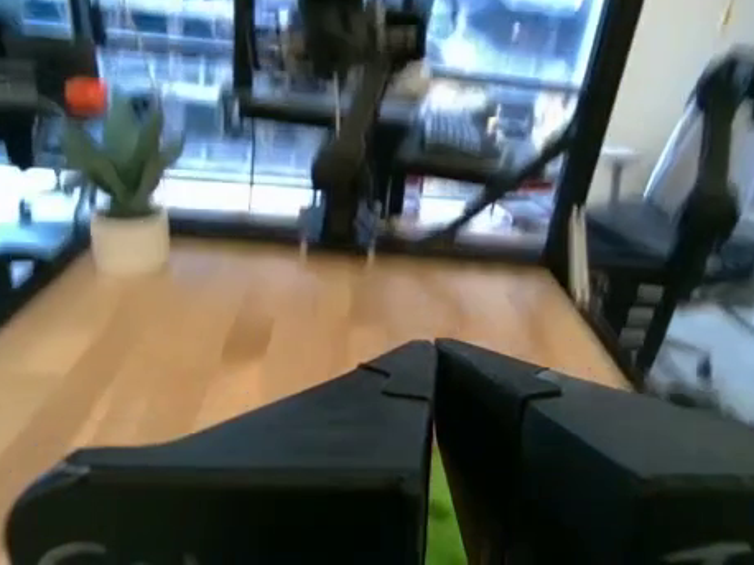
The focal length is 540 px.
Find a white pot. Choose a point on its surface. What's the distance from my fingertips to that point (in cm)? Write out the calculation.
Where the fingertips would meet: pixel (434, 367), depth ≈ 11.0 cm
White pot: pixel (129, 241), depth ≈ 69.0 cm
Forward = object depth − fingertip depth = 69.0 − 11.0 = 58.0 cm
Right of the fingertips ≈ -34.2 cm
Down from the fingertips ≈ -6.2 cm
Distance = √(forward² + right² + down²) = √(58.0² + (-34.2)² + (-6.2)²) = 67.6 cm
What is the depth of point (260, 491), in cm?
3.5
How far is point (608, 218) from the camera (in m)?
2.188
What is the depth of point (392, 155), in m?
1.229
